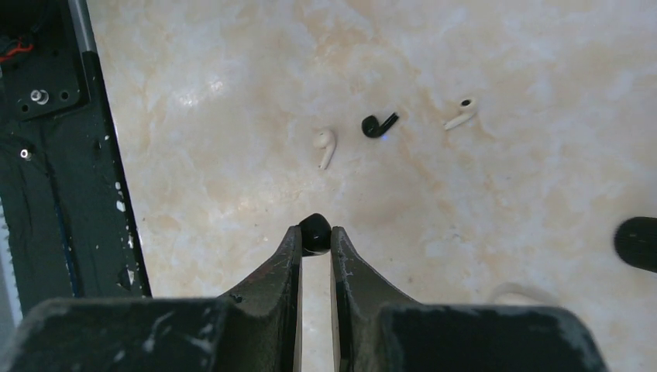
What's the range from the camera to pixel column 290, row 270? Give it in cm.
Along the camera's viewing axis, pixel column 290, row 270 is 9.5 centimetres out.

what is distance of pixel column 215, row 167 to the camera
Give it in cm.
From the lens, pixel column 215, row 167 is about 28.9 centimetres away.

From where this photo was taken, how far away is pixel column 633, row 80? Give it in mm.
In camera coordinates, pixel column 633, row 80 has a depth of 254 millimetres.

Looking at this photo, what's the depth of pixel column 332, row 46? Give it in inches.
Along the camera's viewing axis, pixel column 332, row 46 is 11.0 inches out.

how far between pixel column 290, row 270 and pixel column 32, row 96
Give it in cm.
The distance from pixel column 290, row 270 to pixel column 32, row 96 is 34.4 centimetres.

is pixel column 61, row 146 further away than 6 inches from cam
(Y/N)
Y.

